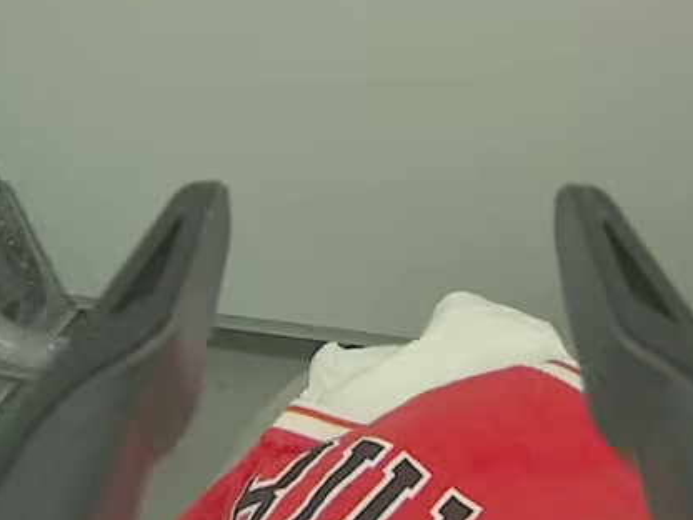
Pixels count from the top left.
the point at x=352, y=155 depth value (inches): 24.7
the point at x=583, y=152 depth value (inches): 22.0
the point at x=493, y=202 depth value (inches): 24.1
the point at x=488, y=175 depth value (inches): 23.5
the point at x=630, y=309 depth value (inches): 3.2
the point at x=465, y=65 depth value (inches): 21.5
